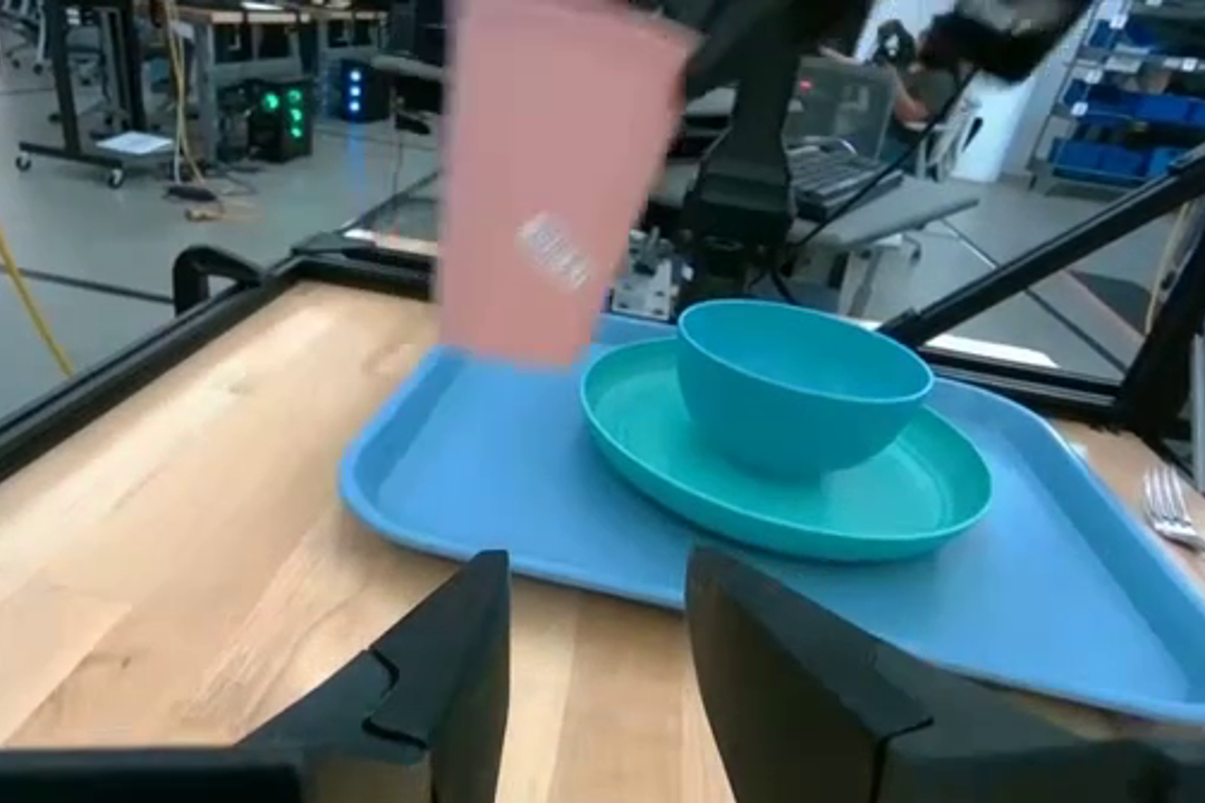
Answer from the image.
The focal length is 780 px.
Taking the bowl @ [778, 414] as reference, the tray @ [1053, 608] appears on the right side in the photo.
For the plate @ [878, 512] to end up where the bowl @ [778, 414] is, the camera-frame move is 7.0 centimeters left, 5.7 centimeters up and 3.1 centimeters back.
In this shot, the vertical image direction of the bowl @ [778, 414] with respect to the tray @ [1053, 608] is up.
